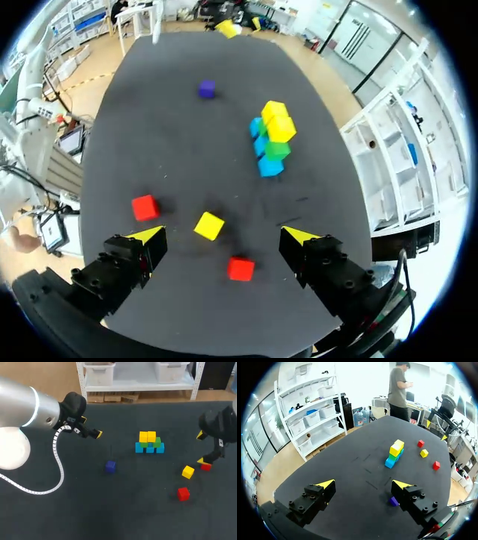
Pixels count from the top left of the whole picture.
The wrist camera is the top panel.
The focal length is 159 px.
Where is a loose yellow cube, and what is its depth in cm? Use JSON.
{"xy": [209, 224], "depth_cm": 20.7}
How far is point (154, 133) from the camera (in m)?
0.269
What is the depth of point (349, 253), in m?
0.265
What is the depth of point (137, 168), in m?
0.240
